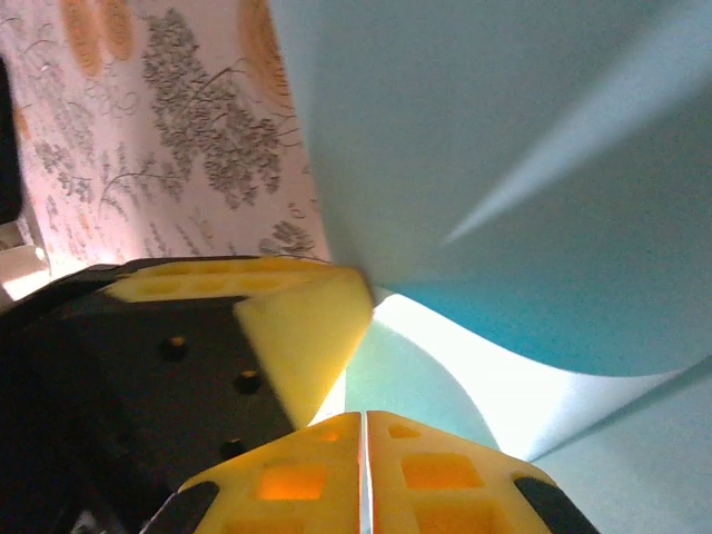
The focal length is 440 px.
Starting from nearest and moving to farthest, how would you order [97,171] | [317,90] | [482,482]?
[482,482] → [317,90] → [97,171]

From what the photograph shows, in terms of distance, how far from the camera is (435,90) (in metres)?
0.090

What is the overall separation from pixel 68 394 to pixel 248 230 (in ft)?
0.258

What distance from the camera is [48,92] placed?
0.259 meters

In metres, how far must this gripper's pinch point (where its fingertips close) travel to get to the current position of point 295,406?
0.017

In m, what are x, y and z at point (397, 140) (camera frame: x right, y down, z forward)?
(0.009, -0.029, 0.100)

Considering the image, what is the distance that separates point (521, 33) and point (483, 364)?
0.233 feet

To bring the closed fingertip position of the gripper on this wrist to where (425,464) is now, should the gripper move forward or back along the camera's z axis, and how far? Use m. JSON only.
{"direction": "back", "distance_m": 0.022}

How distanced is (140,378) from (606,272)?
0.313 ft

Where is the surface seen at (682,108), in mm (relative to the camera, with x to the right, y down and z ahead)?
(48, -23, 64)

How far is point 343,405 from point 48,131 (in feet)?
0.911

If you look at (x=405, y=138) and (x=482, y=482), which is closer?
(x=482, y=482)

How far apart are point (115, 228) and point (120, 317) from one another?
199 mm

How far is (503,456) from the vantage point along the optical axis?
69 millimetres

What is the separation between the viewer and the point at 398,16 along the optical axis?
0.294ft

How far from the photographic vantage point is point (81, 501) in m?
0.100

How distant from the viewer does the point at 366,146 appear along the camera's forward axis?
0.107m

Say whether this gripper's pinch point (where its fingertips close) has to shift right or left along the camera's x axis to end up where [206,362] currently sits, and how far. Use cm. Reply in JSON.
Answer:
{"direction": "left", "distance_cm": 3.4}

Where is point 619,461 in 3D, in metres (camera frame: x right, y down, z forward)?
(0.054, 0.040, 0.089)

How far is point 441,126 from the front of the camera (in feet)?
0.300

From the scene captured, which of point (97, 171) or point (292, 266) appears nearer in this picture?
point (292, 266)

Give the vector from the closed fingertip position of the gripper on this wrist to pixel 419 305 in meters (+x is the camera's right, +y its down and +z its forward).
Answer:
(0.014, -0.026, 0.019)

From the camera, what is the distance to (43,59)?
0.800 ft

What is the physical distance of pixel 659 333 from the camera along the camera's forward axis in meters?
0.076

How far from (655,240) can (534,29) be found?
4.1 centimetres

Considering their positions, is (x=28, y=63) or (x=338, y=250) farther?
(x=28, y=63)

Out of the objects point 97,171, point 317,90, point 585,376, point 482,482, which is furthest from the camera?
point 97,171
